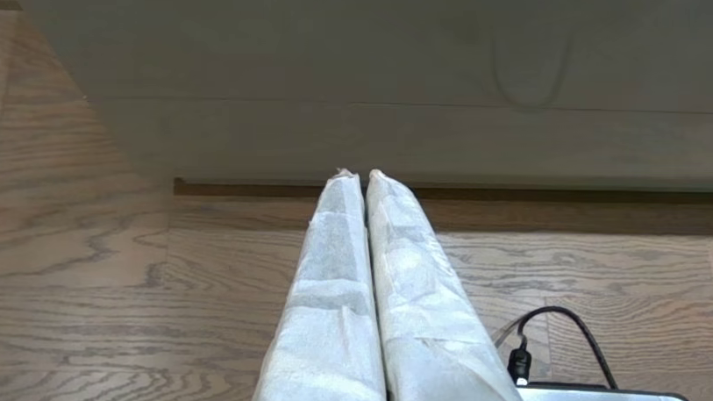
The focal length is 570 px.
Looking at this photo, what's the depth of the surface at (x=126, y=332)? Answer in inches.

36.9

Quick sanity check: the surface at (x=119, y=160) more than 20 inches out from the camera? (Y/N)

Y

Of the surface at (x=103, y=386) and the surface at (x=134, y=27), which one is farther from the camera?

surface at (x=103, y=386)

